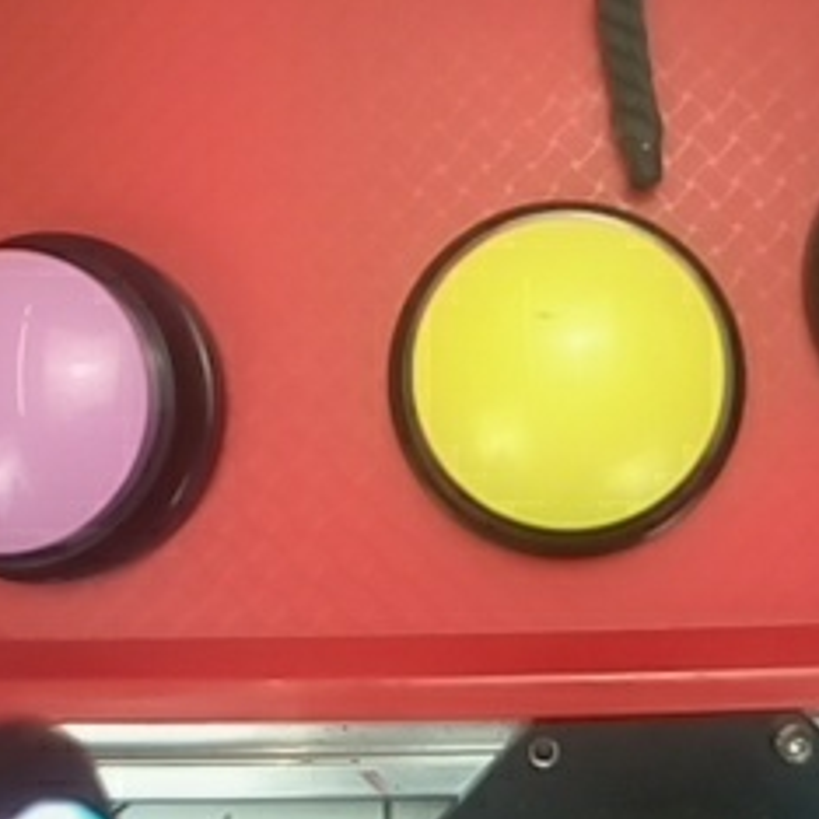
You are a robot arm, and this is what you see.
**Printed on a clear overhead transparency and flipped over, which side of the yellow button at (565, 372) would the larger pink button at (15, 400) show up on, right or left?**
right

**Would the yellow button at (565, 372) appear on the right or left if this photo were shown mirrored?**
left

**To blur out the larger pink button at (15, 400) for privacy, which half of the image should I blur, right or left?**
left

